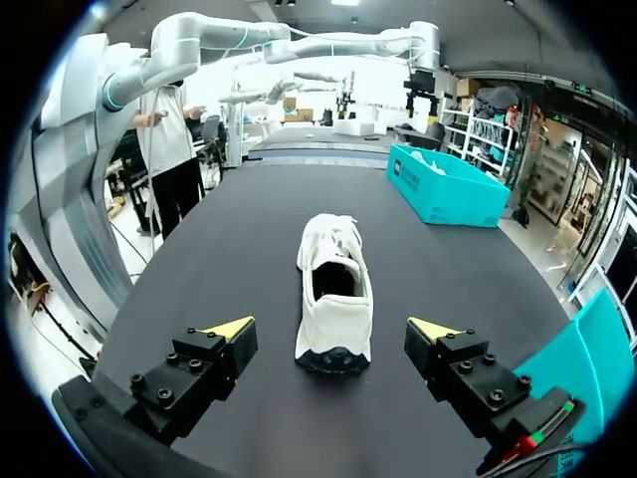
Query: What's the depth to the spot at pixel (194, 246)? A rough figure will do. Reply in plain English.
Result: The spot at pixel (194, 246) lies at roughly 39 centimeters from the camera.
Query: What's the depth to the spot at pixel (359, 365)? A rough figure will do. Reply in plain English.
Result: The spot at pixel (359, 365) lies at roughly 21 centimeters from the camera.
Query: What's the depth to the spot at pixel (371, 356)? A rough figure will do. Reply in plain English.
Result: The spot at pixel (371, 356) lies at roughly 24 centimeters from the camera.
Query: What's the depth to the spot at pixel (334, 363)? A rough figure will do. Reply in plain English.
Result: The spot at pixel (334, 363) lies at roughly 18 centimeters from the camera.
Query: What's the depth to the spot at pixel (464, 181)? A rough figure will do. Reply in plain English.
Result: The spot at pixel (464, 181) lies at roughly 43 centimeters from the camera.
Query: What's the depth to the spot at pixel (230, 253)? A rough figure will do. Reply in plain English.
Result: The spot at pixel (230, 253) lies at roughly 38 centimeters from the camera.
